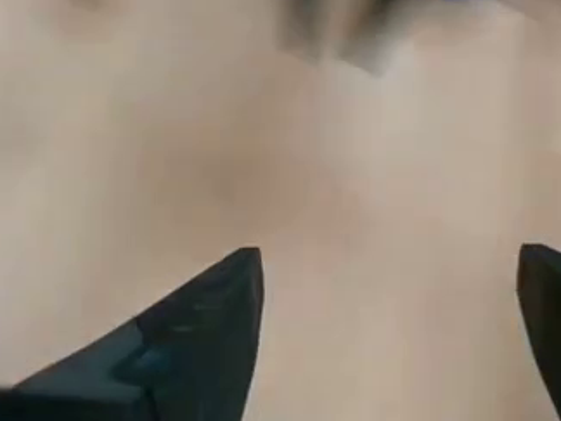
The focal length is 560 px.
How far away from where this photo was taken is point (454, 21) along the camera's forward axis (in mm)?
354

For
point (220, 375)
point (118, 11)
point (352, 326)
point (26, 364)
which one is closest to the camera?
point (220, 375)

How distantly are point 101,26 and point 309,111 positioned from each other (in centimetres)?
11.2

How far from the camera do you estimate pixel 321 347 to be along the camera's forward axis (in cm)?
24.9

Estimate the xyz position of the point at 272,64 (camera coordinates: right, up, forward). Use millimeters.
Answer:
(-4, 78, 302)

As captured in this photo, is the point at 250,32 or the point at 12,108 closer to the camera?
the point at 12,108

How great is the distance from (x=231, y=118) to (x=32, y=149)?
3.56 inches

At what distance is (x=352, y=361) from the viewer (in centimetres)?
25.1

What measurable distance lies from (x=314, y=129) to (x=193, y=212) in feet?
0.26

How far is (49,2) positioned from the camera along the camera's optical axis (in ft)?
0.93

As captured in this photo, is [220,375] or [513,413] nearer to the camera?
[220,375]

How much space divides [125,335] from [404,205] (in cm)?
23.2

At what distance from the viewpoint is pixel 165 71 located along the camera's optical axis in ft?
0.93

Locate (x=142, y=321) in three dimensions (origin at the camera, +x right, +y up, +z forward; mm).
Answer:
(-18, -14, 77)

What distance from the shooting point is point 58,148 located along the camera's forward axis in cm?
25.5

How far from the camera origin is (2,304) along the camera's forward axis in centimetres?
22.5

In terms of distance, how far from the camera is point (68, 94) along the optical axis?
0.873 feet

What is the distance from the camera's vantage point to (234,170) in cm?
27.2

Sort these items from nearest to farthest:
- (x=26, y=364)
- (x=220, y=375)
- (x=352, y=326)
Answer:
(x=220, y=375), (x=26, y=364), (x=352, y=326)

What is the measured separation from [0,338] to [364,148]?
0.18m

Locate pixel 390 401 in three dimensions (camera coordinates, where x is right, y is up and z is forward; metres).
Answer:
(0.049, -0.084, 0.248)

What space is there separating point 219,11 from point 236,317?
0.25 m

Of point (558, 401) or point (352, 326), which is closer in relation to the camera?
point (558, 401)
